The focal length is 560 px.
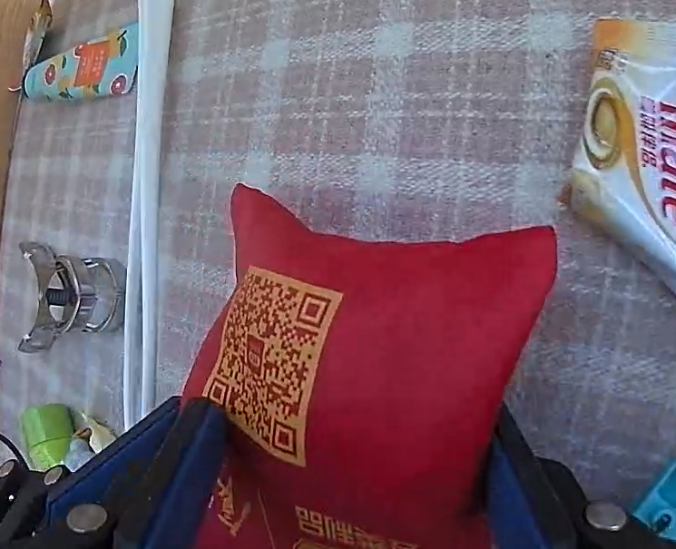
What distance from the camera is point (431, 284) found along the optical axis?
0.09 metres

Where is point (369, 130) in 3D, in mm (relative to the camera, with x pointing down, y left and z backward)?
(-41, -9, -156)

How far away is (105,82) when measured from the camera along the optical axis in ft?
0.80

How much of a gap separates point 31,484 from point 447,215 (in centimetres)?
14.2

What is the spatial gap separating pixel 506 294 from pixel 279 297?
0.143ft

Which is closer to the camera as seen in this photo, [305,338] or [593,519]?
[593,519]

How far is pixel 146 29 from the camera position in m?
0.21

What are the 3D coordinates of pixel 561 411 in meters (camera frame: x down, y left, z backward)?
(0.032, -0.052, -0.120)

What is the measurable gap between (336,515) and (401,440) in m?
0.02

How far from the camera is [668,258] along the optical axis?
0.10 m

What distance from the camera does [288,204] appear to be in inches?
6.83

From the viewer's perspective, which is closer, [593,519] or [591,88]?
[593,519]

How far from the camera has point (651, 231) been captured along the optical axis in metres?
0.10

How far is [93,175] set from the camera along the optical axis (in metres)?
0.26

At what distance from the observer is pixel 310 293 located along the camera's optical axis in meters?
0.10

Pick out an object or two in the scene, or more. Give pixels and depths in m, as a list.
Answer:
- red pouch (370,386): 0.092 m

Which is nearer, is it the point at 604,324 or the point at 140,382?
the point at 604,324

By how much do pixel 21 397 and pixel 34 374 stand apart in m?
0.03
